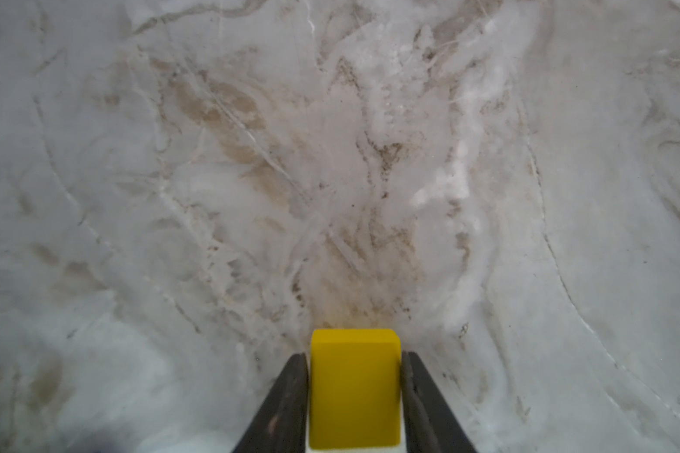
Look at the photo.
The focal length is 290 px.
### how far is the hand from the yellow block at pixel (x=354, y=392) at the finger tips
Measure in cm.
0.8cm.

